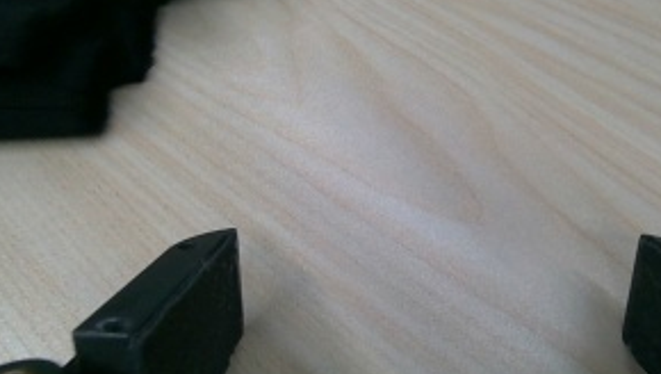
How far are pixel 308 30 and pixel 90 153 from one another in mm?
67

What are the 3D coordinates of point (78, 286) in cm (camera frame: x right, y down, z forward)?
(-5.5, 2.2, 11.3)

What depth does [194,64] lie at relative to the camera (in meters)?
0.144

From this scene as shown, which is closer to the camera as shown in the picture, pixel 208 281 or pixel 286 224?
pixel 208 281

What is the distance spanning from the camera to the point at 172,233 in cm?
11.8

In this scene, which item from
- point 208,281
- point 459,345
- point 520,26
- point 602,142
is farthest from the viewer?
point 520,26

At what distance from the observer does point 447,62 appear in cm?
13.7

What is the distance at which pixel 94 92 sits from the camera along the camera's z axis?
0.137 meters

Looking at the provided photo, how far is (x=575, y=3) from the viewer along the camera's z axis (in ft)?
0.475

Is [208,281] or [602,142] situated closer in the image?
[208,281]

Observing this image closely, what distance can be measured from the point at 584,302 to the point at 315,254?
60mm

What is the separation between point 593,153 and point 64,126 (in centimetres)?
13.3

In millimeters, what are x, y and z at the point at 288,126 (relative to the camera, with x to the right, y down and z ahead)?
(-10, -15, 130)

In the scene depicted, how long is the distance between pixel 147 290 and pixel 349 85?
0.276ft

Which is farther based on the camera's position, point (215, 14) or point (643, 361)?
point (215, 14)

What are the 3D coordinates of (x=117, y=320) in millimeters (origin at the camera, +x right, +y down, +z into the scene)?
(-25, 16, 62)

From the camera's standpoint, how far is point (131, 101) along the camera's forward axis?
139 millimetres

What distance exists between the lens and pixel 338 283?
0.353 feet

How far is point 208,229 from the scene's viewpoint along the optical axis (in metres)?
0.117

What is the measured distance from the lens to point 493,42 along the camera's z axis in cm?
14.0

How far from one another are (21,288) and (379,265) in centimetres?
7.8

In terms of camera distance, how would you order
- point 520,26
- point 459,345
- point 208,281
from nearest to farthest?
point 208,281, point 459,345, point 520,26

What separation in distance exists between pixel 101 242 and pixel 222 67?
0.056 m
